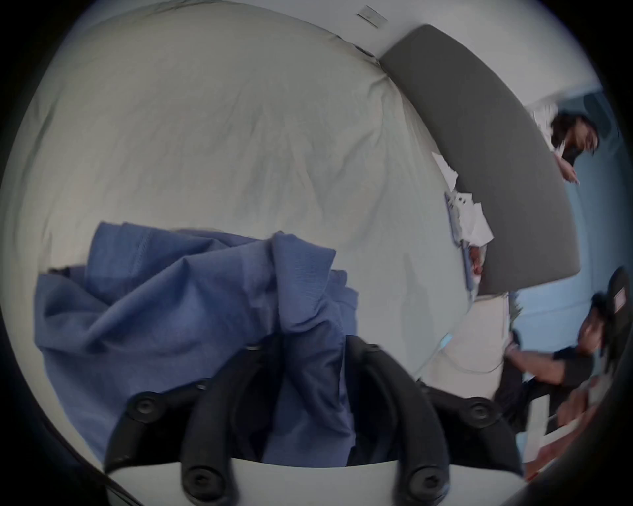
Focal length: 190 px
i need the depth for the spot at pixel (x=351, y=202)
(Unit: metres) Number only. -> 0.216
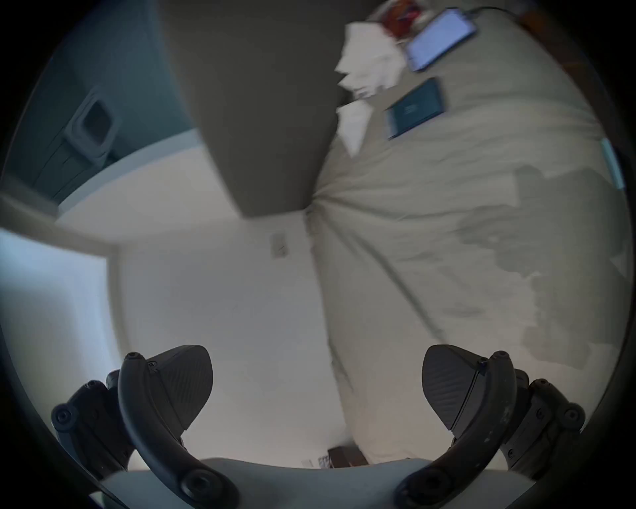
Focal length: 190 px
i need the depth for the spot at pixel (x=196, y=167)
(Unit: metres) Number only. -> 0.677
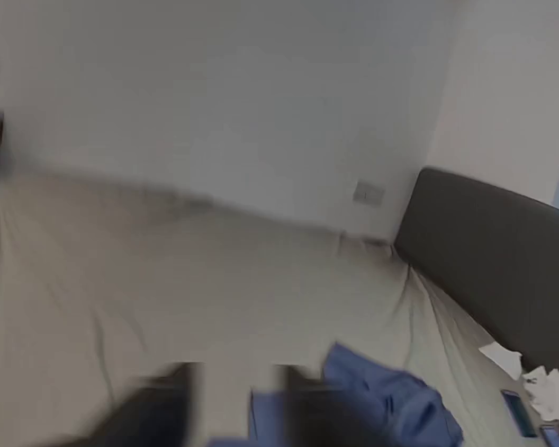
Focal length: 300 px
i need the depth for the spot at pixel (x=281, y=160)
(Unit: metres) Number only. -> 1.436
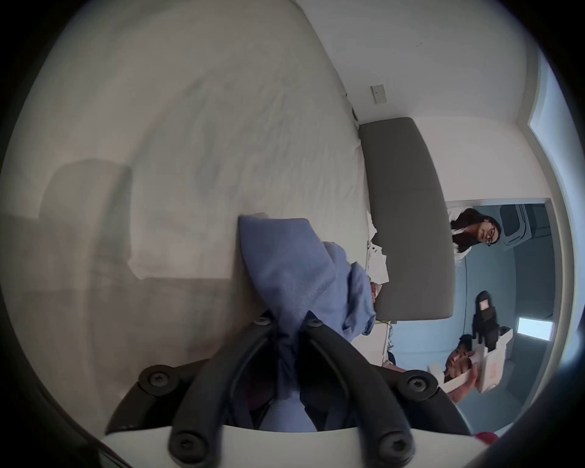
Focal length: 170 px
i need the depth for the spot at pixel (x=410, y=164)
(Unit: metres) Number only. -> 0.919
